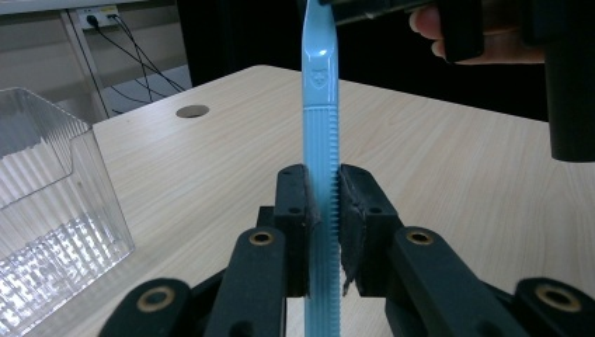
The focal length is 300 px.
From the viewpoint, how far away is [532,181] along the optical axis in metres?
0.312

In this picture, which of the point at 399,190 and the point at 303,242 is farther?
the point at 399,190

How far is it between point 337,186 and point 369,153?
0.889 ft

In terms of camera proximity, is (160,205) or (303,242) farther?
(160,205)

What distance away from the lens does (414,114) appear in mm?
451

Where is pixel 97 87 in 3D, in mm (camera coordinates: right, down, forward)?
(-961, -387, 1458)

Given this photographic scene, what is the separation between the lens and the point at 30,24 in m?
1.197

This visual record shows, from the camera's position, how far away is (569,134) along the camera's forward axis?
0.141m

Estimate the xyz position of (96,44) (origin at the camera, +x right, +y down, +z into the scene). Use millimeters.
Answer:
(-918, -567, 1382)

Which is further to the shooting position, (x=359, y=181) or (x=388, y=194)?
(x=388, y=194)

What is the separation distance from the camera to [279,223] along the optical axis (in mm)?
76

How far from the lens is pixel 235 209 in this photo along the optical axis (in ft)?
0.902

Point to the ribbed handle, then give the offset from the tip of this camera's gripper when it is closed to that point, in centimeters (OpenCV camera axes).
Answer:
[322, 150], offset (-0.3, -1.2, -1.6)

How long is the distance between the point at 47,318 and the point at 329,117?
0.220m

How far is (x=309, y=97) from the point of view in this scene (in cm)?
9.6

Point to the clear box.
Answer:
(48, 204)

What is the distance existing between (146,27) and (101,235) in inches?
64.57

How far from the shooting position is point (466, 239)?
24.5 cm

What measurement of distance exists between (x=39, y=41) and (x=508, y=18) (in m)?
1.653
